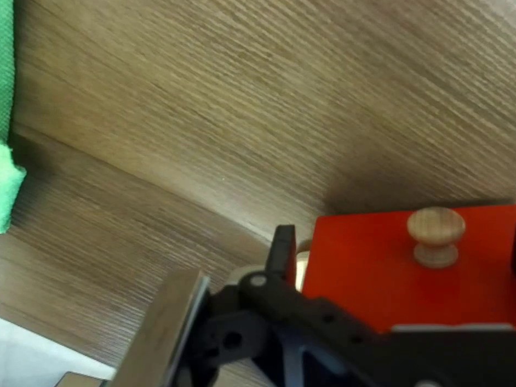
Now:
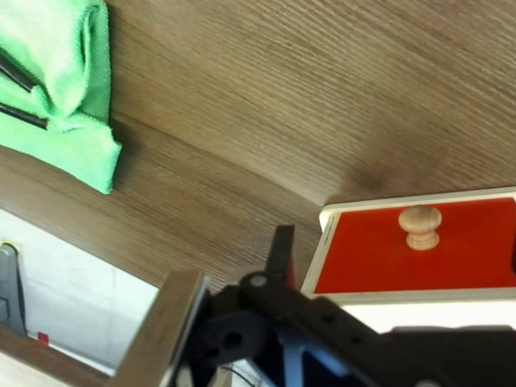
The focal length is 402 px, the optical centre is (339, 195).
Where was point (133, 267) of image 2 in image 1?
[37, 323]
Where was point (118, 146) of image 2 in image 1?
[21, 173]
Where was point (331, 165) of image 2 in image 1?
[311, 205]
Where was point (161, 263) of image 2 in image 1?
[78, 319]
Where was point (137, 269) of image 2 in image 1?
[43, 327]
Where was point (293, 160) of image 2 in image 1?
[264, 197]
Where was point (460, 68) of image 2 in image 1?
[478, 100]
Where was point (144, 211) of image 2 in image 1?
[56, 253]
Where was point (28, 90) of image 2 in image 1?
out of view
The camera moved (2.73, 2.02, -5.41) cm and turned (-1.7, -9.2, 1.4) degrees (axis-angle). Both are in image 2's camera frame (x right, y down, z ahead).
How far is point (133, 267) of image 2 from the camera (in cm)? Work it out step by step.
In image 1: (37, 323)
Lens distortion: small
Without the rotation = (37, 323) rotated by (1.7, 9.2, -1.4) degrees = (132, 304)
Parallax in y = 304 − 267 = 37 px
Pixels from centre = 304 − 195 = 109 px
Depth = (focal length × move down − pixels from centre × move ahead) / parallax = (402 × 2.02 − 109 × (-5.41)) / 37 = (812.04 − (-589.69)) / 37 = 1401.73 / 37 = 37.9 cm
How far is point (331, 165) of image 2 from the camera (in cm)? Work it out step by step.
In image 1: (311, 205)
Lens distortion: small
Without the rotation = (311, 205) rotated by (1.7, 9.2, -1.4) degrees = (376, 193)
Parallax in x = 376 − 331 = 45 px
Pixels from centre = 376 − 339 = 37 px
Depth = (focal length × move right − pixels from centre × move ahead) / parallax = (402 × 2.73 − 37 × (-5.41)) / 45 = (1097.46 − (-200.17)) / 45 = 1297.63 / 45 = 28.8 cm
